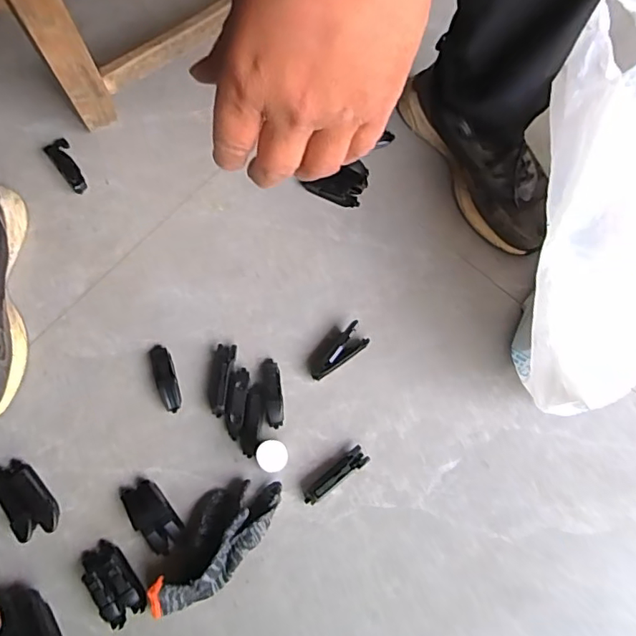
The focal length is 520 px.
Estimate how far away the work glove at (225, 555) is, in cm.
54.0
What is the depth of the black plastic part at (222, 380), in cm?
60.5
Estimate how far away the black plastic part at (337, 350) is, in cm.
62.4
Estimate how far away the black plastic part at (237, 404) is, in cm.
60.0
